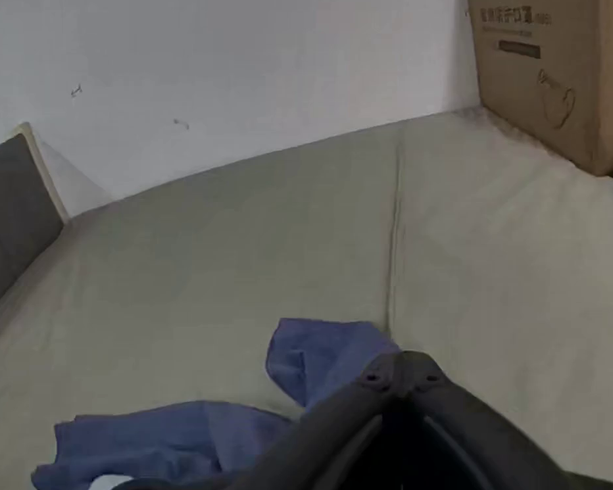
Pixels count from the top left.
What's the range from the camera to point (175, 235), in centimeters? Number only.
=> 80
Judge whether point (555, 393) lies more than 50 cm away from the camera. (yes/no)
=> No.
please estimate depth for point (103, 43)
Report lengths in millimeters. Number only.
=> 954
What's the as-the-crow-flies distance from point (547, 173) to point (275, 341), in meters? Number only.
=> 0.55
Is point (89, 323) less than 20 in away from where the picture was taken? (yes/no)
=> No.
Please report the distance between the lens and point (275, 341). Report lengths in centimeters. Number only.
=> 43
